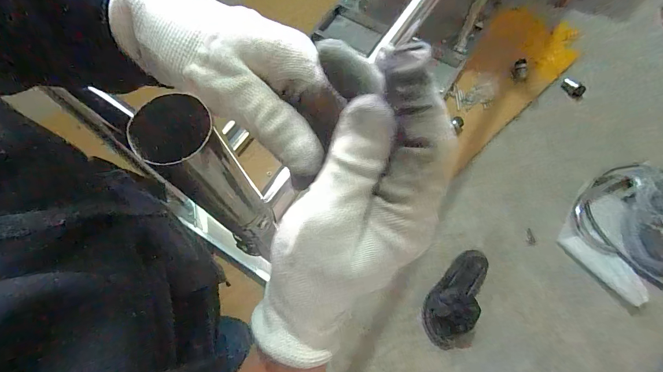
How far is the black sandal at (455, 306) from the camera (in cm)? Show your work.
Edges: (488, 260), (428, 338)
Real size ≈ 23.6 cm
Size in pixels = sqrt((488 - 428)^2 + (338 - 260)^2) = 98 px
Focal length ≈ 340 px
Depth = focal length * real size / size in pixels = 340 * 23.6 / 98 = 81.9 cm
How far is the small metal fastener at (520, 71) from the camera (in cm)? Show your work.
Edges: (520, 58), (520, 82)
Real size ≈ 7.5 cm
Size in pixels = 82 - 58 = 24 px
Depth = focal length * real size / size in pixels = 340 * 7.5 / 24 = 106.2 cm
